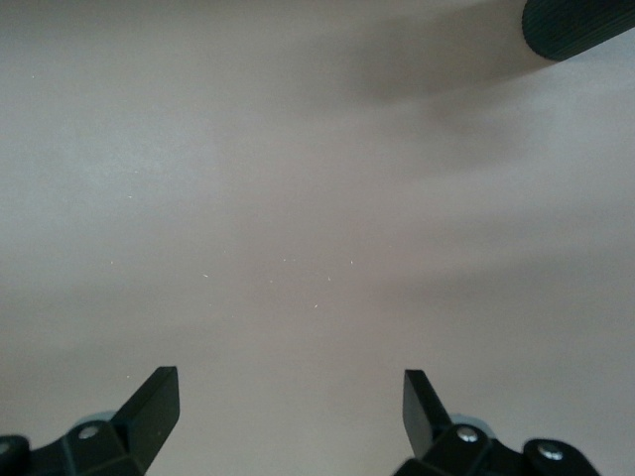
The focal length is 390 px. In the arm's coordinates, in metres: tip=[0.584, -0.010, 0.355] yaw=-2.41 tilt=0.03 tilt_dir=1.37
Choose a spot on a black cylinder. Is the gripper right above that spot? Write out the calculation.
Black cylinder: pixel (561, 29)
Spot straight below the gripper: (315, 249)
Offset right in the picture: about 0.256 m
Offset up in the picture: about 0.239 m
Picture right, in the arm's axes = (cos(yaw), sin(yaw)) = (cos(-2.41), sin(-2.41)) = (-0.744, -0.668)
Picture up, in the arm's axes = (-sin(yaw), cos(yaw)) = (0.668, -0.744)
Move = offset right * picture right + offset up * picture up = 0.256 * (-0.744, -0.668) + 0.239 * (0.668, -0.744) = (-0.031, -0.349) m
Goal = tip + move = (0.584, -0.010) + (-0.031, -0.349) = (0.553, -0.359) m
Length of the move = sqrt((-0.031)^2 + (-0.349)^2) = 0.350 m
Lined up (within 0.02 m)? 0.350 >= 0.02, so no
